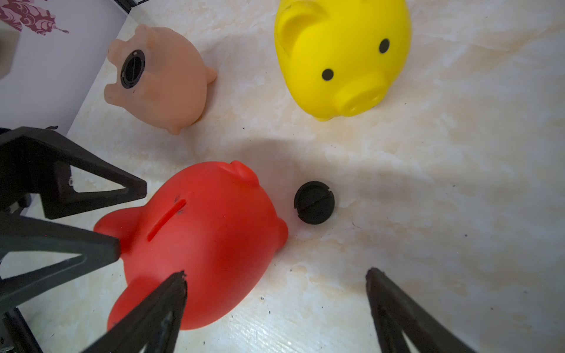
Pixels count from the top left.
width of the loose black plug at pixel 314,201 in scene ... 0.04 m.
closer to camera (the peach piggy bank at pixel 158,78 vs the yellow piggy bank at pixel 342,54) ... The yellow piggy bank.
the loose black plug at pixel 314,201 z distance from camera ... 0.18 m.
